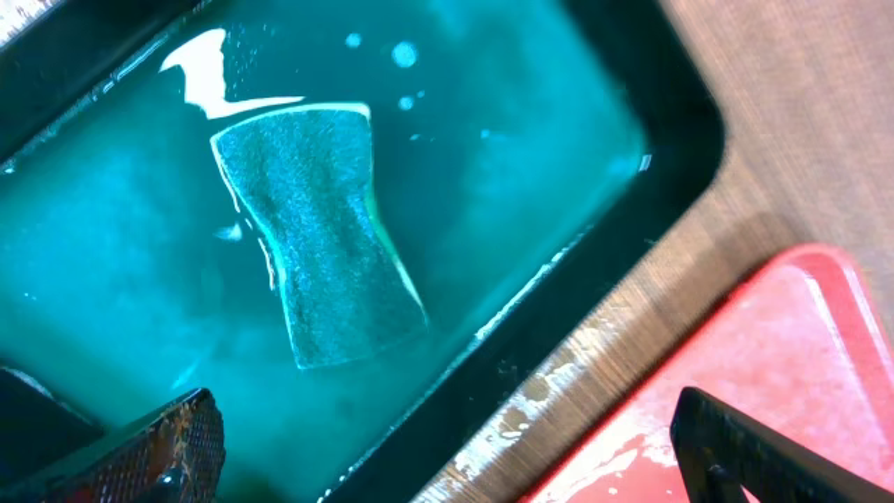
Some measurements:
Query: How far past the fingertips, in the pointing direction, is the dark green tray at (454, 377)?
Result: ~8.9cm
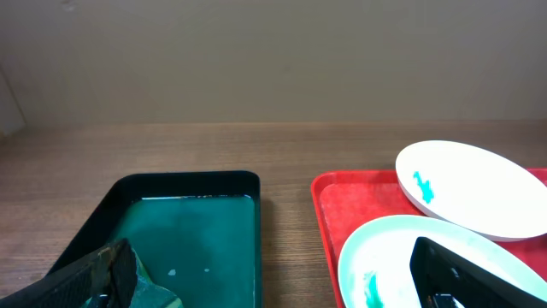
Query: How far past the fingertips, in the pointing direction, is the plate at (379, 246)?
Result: ~16.1cm
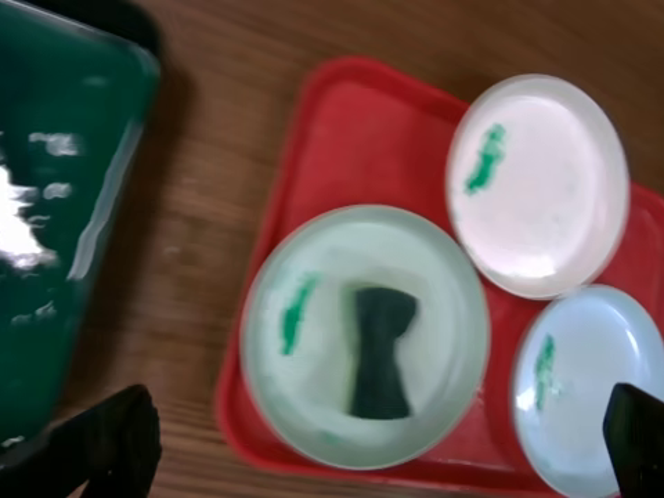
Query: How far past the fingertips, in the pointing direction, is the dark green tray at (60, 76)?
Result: ~22.2cm
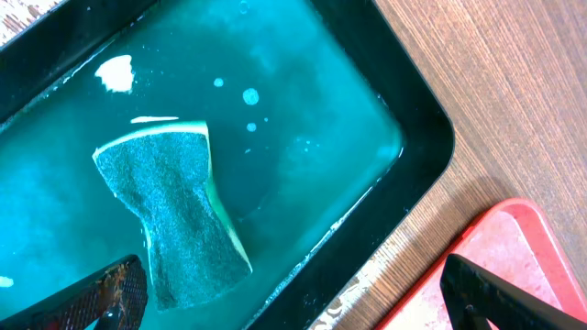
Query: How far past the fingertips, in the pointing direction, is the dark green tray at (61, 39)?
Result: ~7.0cm
